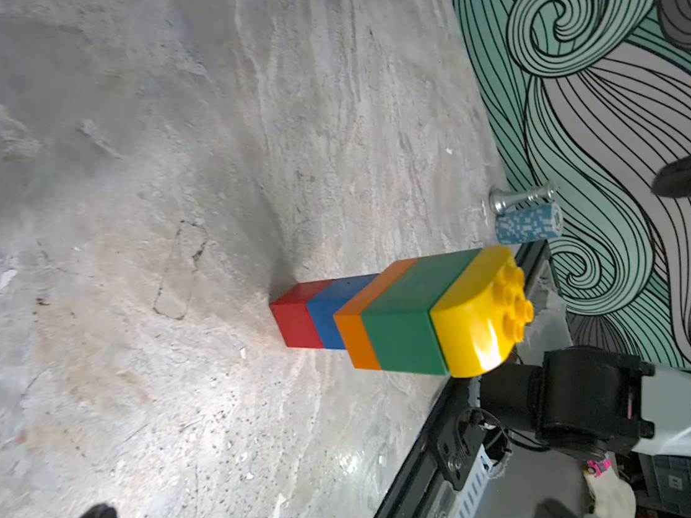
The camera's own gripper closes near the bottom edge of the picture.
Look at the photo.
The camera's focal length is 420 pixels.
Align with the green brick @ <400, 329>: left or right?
right
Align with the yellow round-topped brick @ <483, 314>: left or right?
right
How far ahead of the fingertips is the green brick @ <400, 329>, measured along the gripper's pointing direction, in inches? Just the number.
4.1
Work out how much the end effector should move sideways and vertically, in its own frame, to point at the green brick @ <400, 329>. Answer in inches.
right 1.4 / down 0.8
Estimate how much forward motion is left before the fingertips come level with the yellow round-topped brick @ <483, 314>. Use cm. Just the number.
8.8
